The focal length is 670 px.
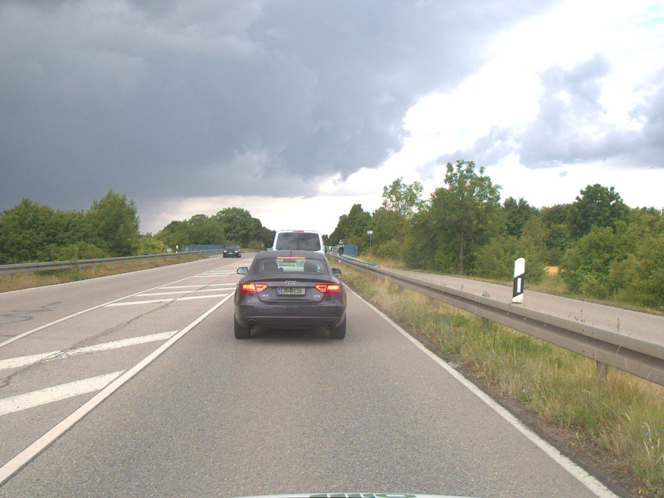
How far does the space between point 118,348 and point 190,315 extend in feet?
15.4

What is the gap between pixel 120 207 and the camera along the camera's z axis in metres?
49.2

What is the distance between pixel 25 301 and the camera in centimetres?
1735

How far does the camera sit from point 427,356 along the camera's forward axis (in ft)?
30.6

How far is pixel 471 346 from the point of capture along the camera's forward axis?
9.06 metres

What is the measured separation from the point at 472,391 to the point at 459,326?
436cm

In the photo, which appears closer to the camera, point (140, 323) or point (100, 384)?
point (100, 384)

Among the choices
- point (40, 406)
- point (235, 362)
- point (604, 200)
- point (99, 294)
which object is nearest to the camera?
point (40, 406)

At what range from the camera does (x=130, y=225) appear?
161 feet

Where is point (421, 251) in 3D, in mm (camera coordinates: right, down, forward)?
(5802, 172, 43805)

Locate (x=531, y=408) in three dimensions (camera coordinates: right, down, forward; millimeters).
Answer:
(1852, 1406, 6231)

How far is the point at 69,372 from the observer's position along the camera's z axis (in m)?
7.90

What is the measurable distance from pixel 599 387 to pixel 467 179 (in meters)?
31.3

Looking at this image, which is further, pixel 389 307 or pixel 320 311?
pixel 389 307

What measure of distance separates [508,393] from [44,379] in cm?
509

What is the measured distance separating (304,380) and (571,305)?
12.4m

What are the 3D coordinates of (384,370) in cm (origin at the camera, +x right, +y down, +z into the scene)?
(65, 143, 829)

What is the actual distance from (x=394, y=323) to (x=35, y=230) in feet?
128

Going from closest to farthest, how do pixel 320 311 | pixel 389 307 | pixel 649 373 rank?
pixel 649 373 → pixel 320 311 → pixel 389 307

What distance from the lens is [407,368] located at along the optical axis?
27.3 ft

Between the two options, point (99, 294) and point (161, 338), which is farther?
point (99, 294)

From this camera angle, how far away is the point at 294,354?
9.42 m

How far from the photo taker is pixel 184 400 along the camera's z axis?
6647mm
